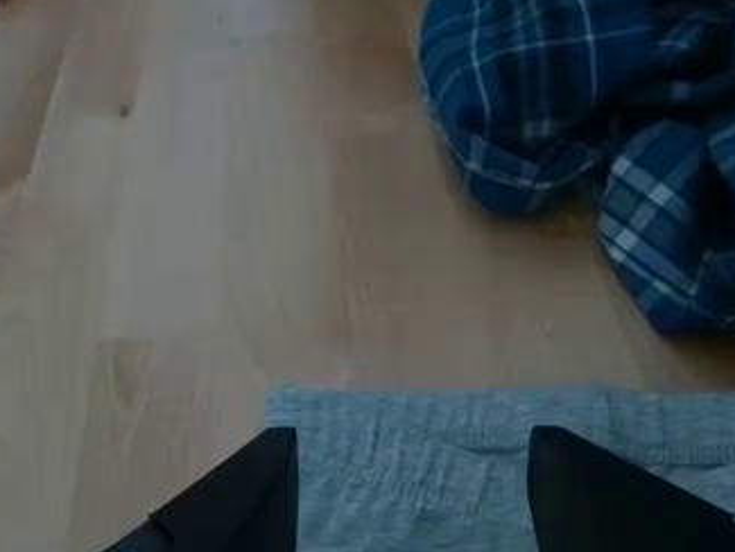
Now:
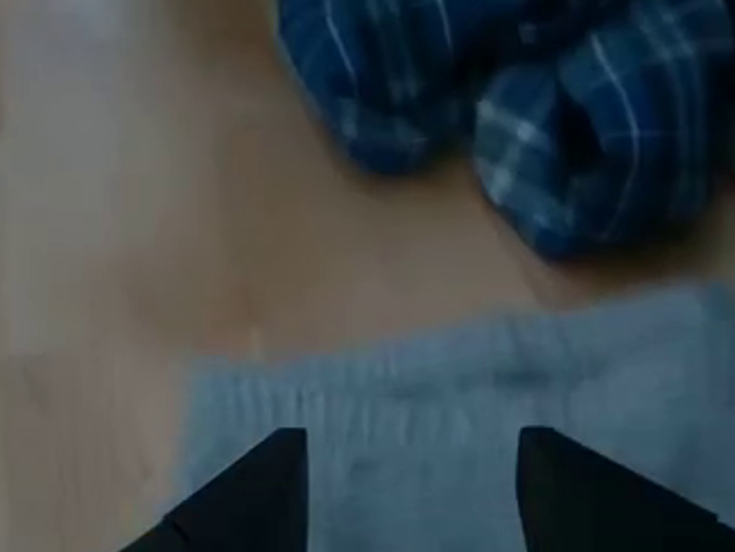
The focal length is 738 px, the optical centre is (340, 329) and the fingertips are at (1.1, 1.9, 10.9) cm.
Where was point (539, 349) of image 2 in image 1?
[636, 428]
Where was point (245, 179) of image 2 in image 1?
[359, 198]
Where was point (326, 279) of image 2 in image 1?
[425, 314]
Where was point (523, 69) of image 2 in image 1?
[669, 128]
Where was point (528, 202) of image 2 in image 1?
[650, 268]
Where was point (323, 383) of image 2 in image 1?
[403, 422]
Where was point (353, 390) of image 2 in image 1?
[433, 435]
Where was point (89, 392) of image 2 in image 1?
[171, 388]
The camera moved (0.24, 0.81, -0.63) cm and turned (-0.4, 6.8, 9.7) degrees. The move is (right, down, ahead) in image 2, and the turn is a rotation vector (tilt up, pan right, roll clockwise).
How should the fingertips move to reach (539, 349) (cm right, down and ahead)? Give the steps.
Match in image 1: (636, 428)
Lens distortion: small
Without the rotation = (636, 428) rotated by (0.4, -6.8, -9.7) degrees = (550, 377)
Shift in y = 377 - 349 = 28 px
Pixels from centre = 377 - 329 = 48 px
Depth = (focal length * move down - pixels from centre * move ahead) / shift = (738 * 0.81 - 48 * (-0.63)) / 28 = (597.78 - (-30.24)) / 28 = 628.02 / 28 = 22.4 cm
Right of the camera = (x - centre x) * depth / focal length = (539 - 340) * 22.4 / 738 = 6.0 cm
Down from the camera = (y - centre y) * depth / focal length = (349 - 329) * 22.4 / 738 = 0.6 cm
From the fingertips = (right, down, depth) - fingertips = (6.0, 0.6, 22.4) - (1.1, 1.9, 10.9) = (4.9, -1.3, 11.5) cm
Between the fingers? no
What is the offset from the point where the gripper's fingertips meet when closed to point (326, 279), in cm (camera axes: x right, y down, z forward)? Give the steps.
Match in image 1: (425, 314)
Lens distortion: small
Without the rotation = (425, 314) rotated by (0.4, -6.8, -9.7) degrees = (333, 302)
Shift in y = 302 - 279 = 23 px
Pixels from centre = 302 - 329 = -27 px
Depth = (focal length * move down - pixels from centre * move ahead) / shift = (738 * 0.81 - (-27) * (-0.63)) / 23 = (597.78 - 17.01) / 23 = 580.77 / 23 = 25.3 cm
Right of the camera = (x - centre x) * depth / focal length = (326 - 340) * 25.3 / 738 = -0.5 cm
Down from the camera = (y - centre y) * depth / focal length = (279 - 329) * 25.3 / 738 = -1.7 cm
From the fingertips = (right, down, depth) - fingertips = (-0.5, -1.7, 25.3) - (1.1, 1.9, 10.9) = (-1.6, -3.6, 14.4) cm
Between the fingers? no
